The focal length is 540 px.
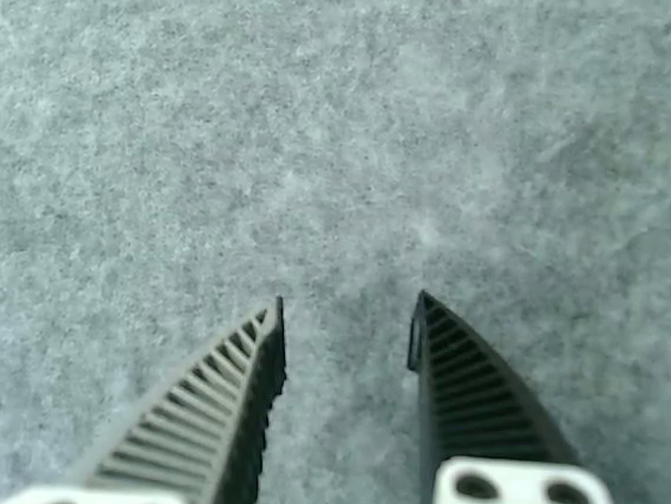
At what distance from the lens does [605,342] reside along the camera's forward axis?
124 millimetres

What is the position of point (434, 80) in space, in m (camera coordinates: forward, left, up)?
(0.141, -0.026, 0.045)

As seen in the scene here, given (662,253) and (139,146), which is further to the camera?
(139,146)

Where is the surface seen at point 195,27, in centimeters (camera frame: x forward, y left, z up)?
(15.7, 4.1, 6.5)

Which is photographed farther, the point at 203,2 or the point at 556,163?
the point at 203,2

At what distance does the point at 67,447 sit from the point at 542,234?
0.13 meters

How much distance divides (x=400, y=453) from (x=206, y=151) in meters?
0.09

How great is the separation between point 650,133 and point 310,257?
87 millimetres

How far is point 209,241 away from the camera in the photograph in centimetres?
14.1

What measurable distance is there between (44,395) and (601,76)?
16.4 cm

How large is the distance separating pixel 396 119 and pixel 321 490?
92 millimetres

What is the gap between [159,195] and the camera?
0.481 feet

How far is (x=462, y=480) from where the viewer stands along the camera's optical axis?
0.07 m

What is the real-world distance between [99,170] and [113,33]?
44 millimetres

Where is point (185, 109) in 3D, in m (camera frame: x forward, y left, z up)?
(0.151, 0.042, 0.040)

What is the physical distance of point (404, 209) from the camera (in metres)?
0.14

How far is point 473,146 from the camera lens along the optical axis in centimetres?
13.6

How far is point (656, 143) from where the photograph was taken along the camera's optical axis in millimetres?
131

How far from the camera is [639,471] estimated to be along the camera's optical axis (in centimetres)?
11.9

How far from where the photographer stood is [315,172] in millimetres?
140
